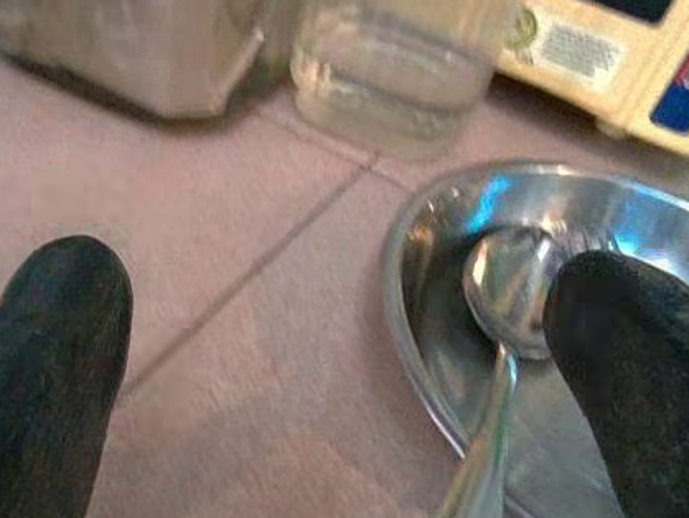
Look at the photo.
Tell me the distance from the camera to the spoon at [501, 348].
The distance between the camera and the spoon at [501, 348] comes out to 20.5 centimeters.
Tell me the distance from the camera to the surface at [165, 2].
The distance between the camera and the surface at [165, 2] comes out to 21.7 centimeters.
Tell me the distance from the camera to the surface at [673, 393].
The distance between the camera and the surface at [673, 393] comes out to 7.6 centimeters.
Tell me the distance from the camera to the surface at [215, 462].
The distance between the camera and the surface at [215, 462] comes out to 16.4 centimeters.
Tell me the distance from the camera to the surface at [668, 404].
The distance between the camera and the surface at [668, 404] comes out to 7.6 centimeters.
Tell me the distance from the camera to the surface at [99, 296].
The distance between the camera and the surface at [99, 296] comes out to 8.4 centimeters.
